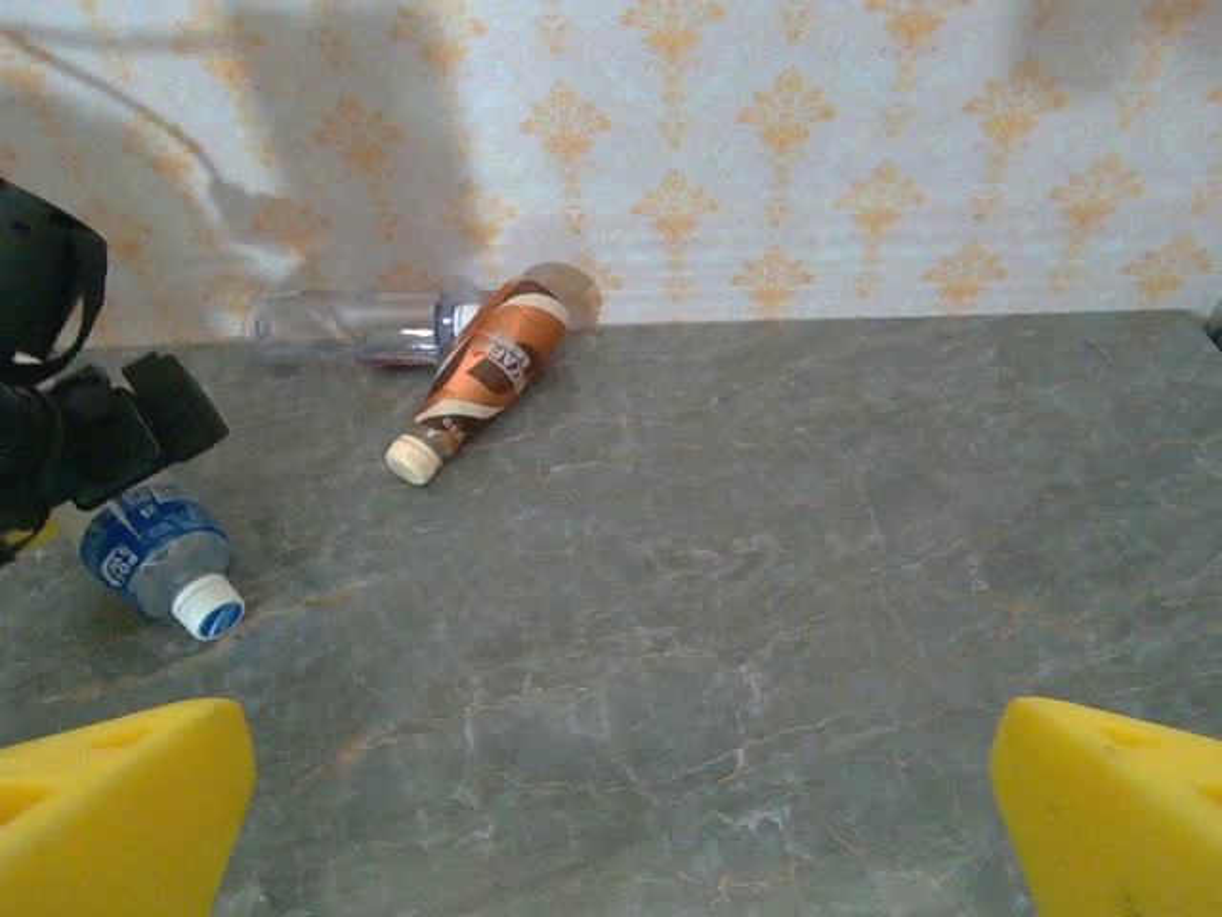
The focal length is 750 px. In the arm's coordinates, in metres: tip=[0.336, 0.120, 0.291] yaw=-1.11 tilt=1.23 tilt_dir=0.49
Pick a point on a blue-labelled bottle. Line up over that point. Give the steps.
Blue-labelled bottle: pixel (151, 551)
Spot straight below the gripper: below the picture
Error right in the picture ≈ -0.277 m
Error up in the picture ≈ 0.203 m
Picture right, in the arm's axes = (cos(yaw), sin(yaw)) = (cos(-1.11), sin(-1.11)) = (0.445, -0.896)
Picture up, in the arm's axes = (-sin(yaw), cos(yaw)) = (0.896, 0.445)
Move = error right × picture right + error up × picture up = -0.277 × (0.445, -0.896) + 0.203 × (0.896, 0.445) = (0.059, 0.339) m
New position = tip + move = (0.336, 0.120) + (0.059, 0.339) = (0.395, 0.459) m
Length of the move = √(0.059² + 0.339²) = 0.344 m
Lined up before moving (within 0.02 m)? 0.344 ≥ 0.02, so no
